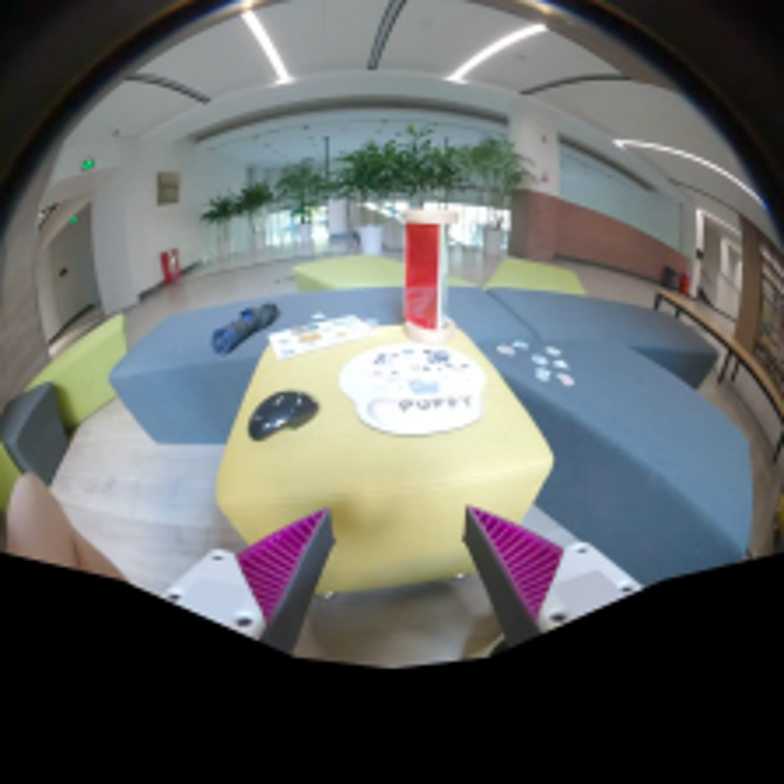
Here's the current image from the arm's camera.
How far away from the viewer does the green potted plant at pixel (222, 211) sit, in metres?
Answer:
4.743
